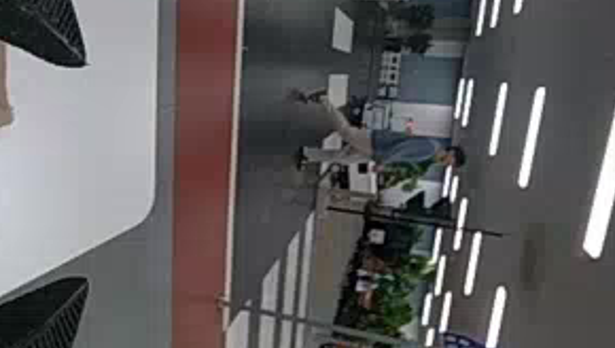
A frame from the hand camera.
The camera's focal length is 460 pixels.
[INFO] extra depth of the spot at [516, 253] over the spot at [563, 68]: 86 cm
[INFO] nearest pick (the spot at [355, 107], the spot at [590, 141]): the spot at [590, 141]
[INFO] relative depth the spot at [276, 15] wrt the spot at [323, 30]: -194 cm
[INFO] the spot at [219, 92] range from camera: 295 cm
